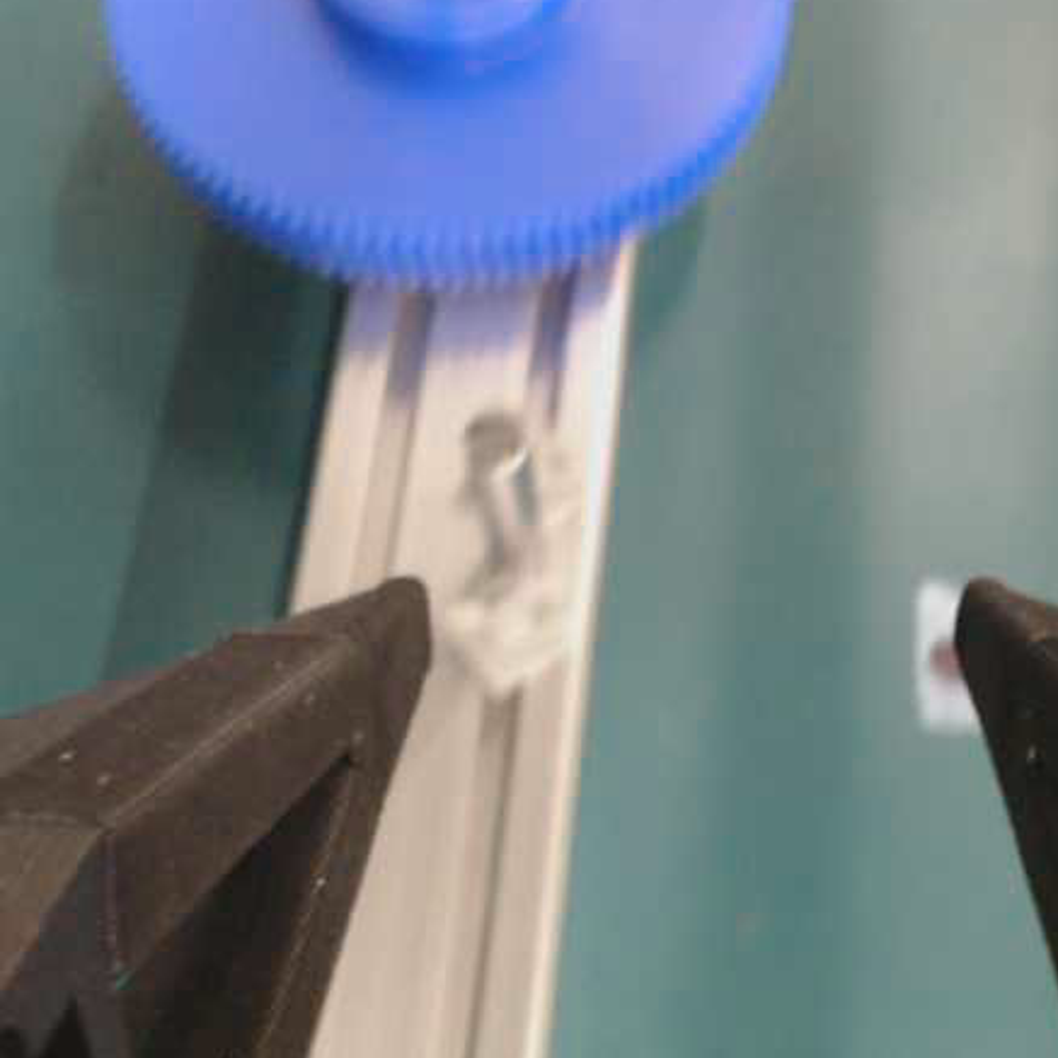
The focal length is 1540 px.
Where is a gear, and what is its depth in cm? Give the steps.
Position in the image: (400, 134)
Opposite edges: (151, 136), (746, 136)
Apparent size = 746 - 151 = 595 px
Physical size ≈ 13.2 cm
Distance from the camera = focal length · physical size / apparent size = 1540 · 13.2 / 595 = 34.2 cm
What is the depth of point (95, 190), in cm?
39.7
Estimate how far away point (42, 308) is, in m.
0.381
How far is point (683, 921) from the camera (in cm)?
33.4
